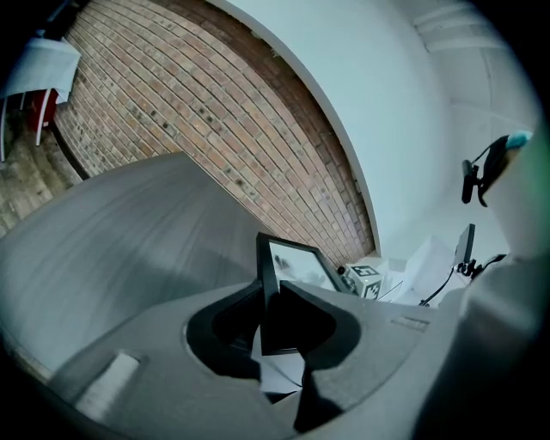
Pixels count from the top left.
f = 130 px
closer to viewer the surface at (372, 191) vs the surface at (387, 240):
surface at (372, 191)
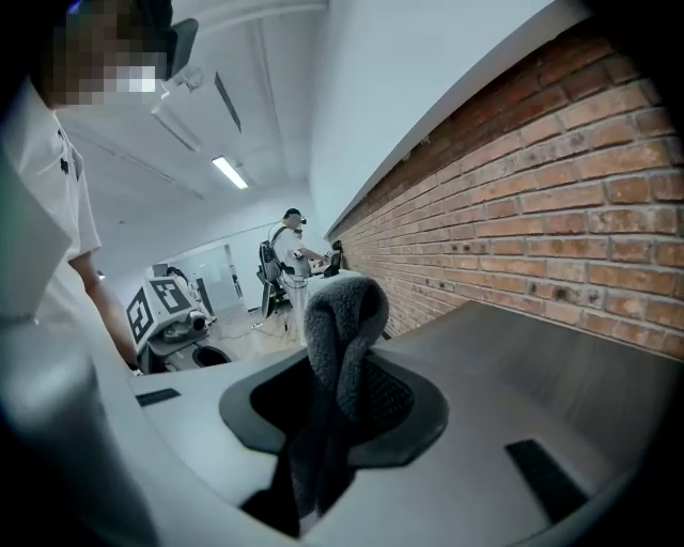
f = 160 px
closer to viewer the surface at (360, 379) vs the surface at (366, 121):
surface at (360, 379)
